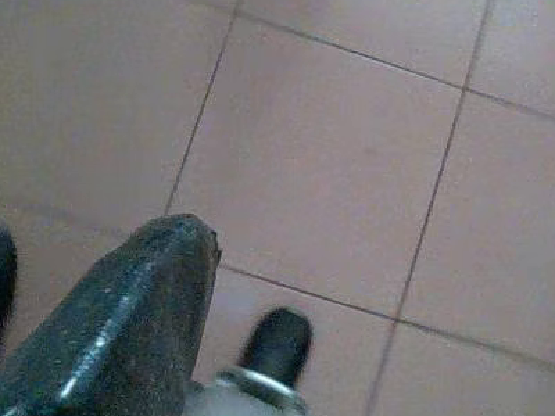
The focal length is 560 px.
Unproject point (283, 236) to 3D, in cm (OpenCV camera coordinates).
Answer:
(0.9, 3.4, 67.3)

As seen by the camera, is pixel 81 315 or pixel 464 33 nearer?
pixel 81 315

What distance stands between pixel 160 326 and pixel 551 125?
2.385ft

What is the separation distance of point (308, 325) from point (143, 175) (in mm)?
260

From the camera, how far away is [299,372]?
64.8cm

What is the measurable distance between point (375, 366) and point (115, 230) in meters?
0.340

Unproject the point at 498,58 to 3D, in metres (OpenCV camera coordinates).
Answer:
(0.283, -0.191, 0.700)

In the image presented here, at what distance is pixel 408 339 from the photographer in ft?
2.159

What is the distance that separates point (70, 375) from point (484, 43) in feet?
2.422

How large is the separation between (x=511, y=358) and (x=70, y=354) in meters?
0.688

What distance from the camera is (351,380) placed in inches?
25.59

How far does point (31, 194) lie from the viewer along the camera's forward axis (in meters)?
0.679

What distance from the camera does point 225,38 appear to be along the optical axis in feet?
2.301

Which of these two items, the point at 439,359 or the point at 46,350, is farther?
the point at 439,359

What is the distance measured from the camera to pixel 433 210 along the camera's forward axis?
0.678 metres

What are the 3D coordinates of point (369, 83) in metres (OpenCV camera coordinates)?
(0.115, -0.154, 0.695)

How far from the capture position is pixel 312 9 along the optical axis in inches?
27.78

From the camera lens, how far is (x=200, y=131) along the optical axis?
2.255 feet

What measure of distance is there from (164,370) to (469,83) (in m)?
0.694

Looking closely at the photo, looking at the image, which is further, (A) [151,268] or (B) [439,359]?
(B) [439,359]

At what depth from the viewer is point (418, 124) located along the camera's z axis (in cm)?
68.9
